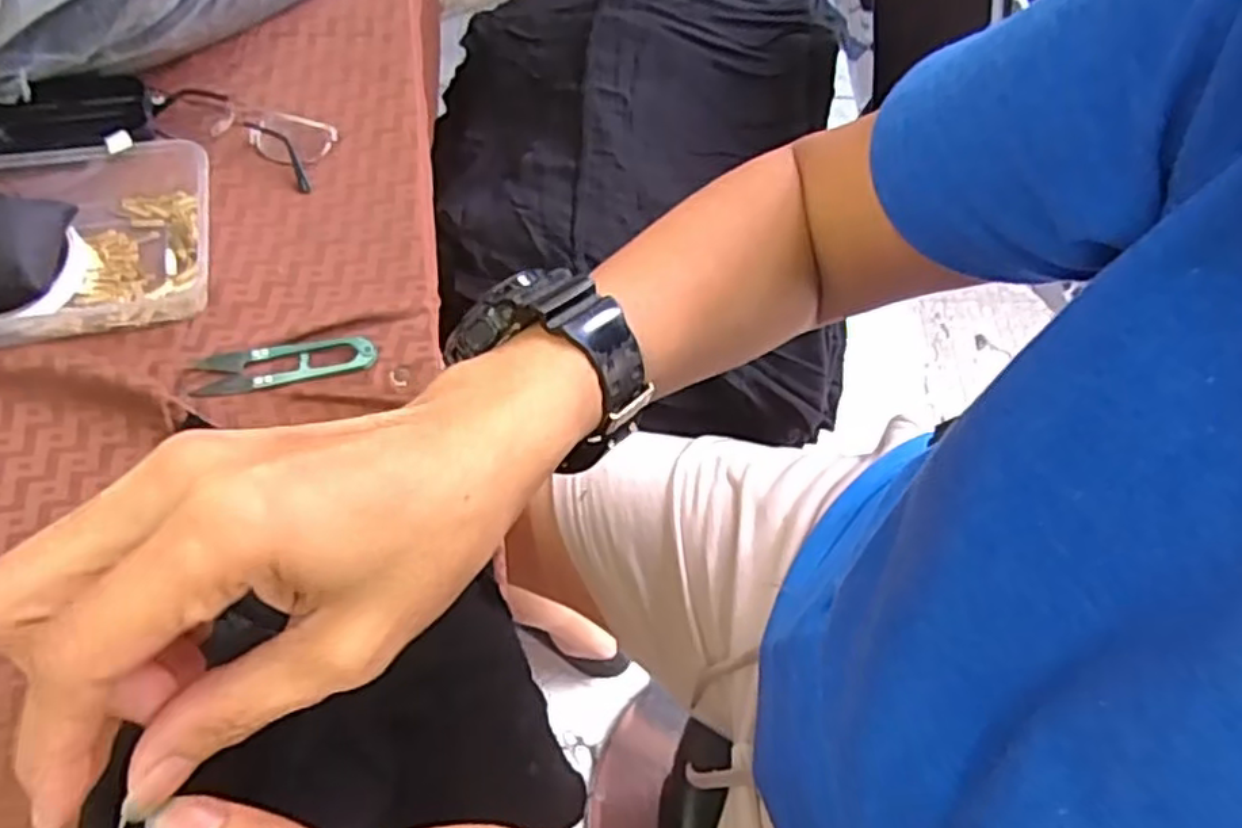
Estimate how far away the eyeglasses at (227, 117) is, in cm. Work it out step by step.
Edge pixels: (156, 89), (315, 167)
Physical size ≈ 11.7 cm
Apparent size = √((315 − 156)² + (167 − 89)²) = 177 px
Focal length ≈ 830 px
Depth = focal length × physical size ÷ apparent size = 830 × 11.7 ÷ 177 = 54.9 cm
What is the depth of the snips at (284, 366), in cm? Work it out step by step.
Edge pixels: (192, 381), (378, 349)
Physical size ≈ 10.9 cm
Apparent size = √((378 − 192)² + (381 − 349)²) = 189 px
Depth = focal length × physical size ÷ apparent size = 830 × 10.9 ÷ 189 = 47.9 cm
